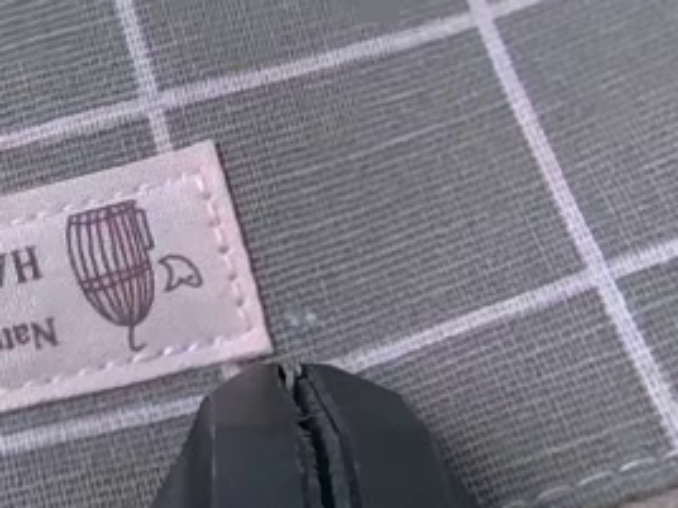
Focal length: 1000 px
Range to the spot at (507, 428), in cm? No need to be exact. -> It's roughly 10 centimeters from the lens.
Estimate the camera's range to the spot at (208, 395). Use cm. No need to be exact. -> Depth: 8 centimeters.
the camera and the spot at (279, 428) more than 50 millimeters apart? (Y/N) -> Y.
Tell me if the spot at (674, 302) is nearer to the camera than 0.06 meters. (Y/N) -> N.
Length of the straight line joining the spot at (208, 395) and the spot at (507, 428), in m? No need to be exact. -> Around 0.03 meters.
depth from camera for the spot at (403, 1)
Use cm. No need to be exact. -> Maybe 12 centimeters.
